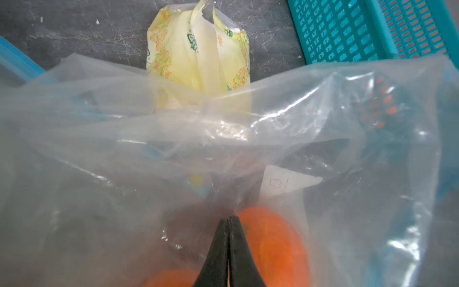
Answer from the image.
Spatially speaking, is the gripper on the right-hand side of the yellow tissue pack?
Options: No | Yes
Answer:
Yes
In the photo, is the teal basket at 346,30 further right or further left than the yellow tissue pack?
Options: left | right
Answer:
right
Looking at the photo, should the gripper move up or down to decrease its distance from the teal basket at 346,30?
Options: down | up
Answer:
up
In which vertical direction within the image would the gripper move toward the yellow tissue pack?
Options: up | down
Answer:
up
